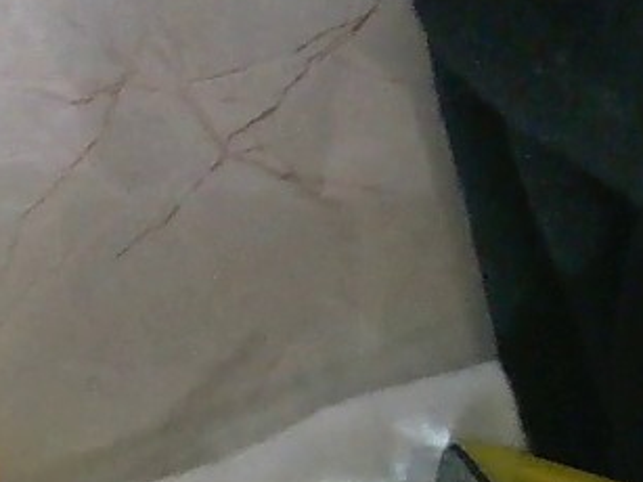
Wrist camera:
How far is the spot at pixel (344, 279) from where the picture was taken?

93 millimeters

From the camera, how far is the spot at pixel (208, 26)?

82 millimeters

How far from the camera would you say the spot at pixel (510, 139) is?

78 millimeters

Work out how far the spot at pixel (109, 292) is from the camera's viewpoint.

89 millimeters

Judging from the image, how far is the spot at pixel (149, 42) from the spot at pixel (344, 279)?

33 millimeters

How far are the spot at pixel (109, 292) and the spot at pixel (208, 26) from each other?

31 millimeters

Tell me the distance from the camera to the spot at pixel (149, 42).

82 millimeters

